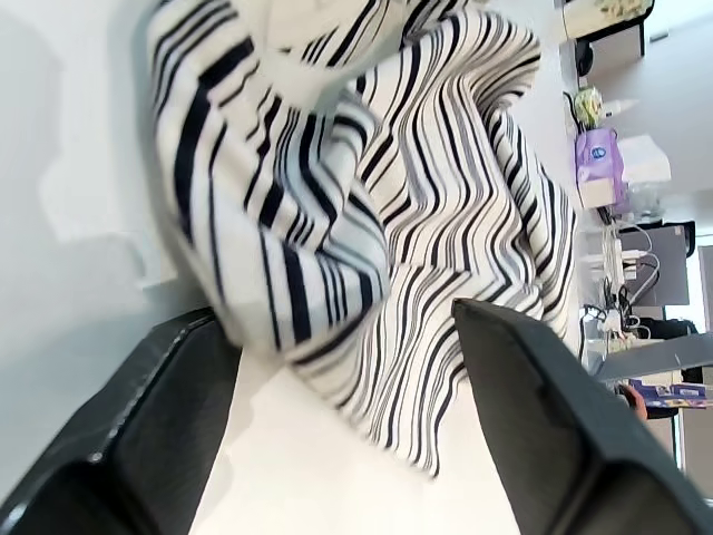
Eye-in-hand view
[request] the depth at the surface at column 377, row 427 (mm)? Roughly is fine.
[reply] 140
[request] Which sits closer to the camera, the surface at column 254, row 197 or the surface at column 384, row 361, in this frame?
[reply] surface at column 254, row 197
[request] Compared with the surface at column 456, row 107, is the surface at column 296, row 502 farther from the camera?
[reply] no
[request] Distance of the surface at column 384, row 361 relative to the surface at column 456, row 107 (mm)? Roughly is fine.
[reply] 117
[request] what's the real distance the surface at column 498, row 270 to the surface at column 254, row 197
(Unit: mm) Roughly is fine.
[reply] 126
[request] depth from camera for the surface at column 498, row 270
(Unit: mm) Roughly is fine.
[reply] 164
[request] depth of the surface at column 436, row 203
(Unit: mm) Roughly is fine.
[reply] 149
